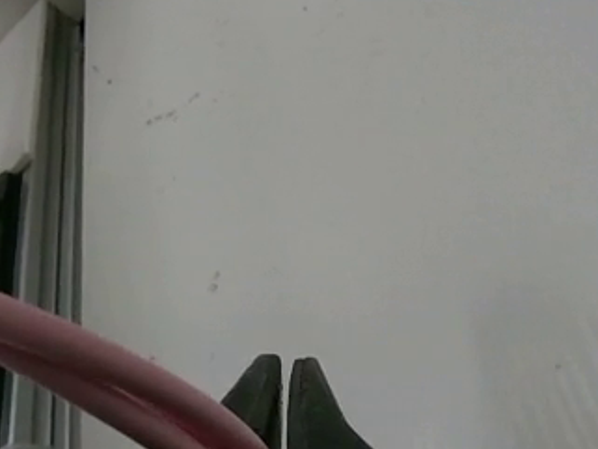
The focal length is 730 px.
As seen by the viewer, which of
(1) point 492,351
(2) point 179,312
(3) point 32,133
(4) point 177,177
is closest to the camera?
(1) point 492,351

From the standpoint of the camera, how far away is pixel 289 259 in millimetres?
259

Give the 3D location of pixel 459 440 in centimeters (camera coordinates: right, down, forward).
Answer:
(4.1, 5.5, 18.2)

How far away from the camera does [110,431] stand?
28.3 cm

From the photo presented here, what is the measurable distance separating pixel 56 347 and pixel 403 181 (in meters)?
0.176

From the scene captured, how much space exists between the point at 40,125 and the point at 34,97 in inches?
1.19

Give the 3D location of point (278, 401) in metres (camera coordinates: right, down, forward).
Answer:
(-0.003, 0.029, 0.117)

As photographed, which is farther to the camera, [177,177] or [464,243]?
[177,177]

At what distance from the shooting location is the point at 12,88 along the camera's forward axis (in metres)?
0.539

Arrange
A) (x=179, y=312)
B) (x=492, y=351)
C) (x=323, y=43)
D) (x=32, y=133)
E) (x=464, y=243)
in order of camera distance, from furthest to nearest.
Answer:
(x=32, y=133) → (x=323, y=43) → (x=179, y=312) → (x=464, y=243) → (x=492, y=351)

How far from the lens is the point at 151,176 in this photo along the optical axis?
35.6cm

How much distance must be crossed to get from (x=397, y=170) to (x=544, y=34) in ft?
0.203

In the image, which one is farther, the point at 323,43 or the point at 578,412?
the point at 323,43

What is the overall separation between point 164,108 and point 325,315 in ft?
0.611

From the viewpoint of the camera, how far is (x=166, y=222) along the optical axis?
326 mm

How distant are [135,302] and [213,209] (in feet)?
0.175

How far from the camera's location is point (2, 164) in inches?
18.87

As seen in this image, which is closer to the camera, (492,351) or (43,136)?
(492,351)

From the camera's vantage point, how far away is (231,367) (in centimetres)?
25.3

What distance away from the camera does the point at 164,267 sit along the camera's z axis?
1.020ft

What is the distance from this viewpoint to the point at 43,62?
53.3 centimetres

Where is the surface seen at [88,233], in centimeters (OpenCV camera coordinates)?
(-10.6, 0.5, 37.3)

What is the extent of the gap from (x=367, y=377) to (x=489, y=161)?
7.4 cm
